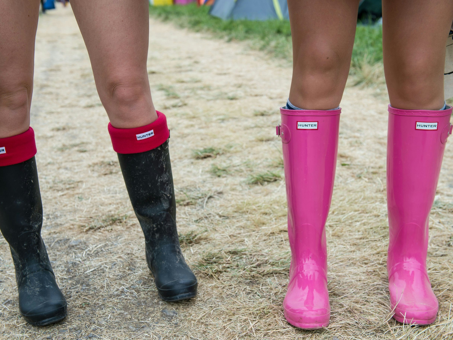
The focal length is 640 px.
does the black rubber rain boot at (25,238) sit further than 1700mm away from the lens no
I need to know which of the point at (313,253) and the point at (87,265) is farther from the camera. point at (87,265)
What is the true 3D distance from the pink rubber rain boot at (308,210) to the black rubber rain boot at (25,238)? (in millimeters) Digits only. 534
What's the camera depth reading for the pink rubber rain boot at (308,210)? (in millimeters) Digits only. 1177
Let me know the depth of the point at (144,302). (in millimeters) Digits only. 1241
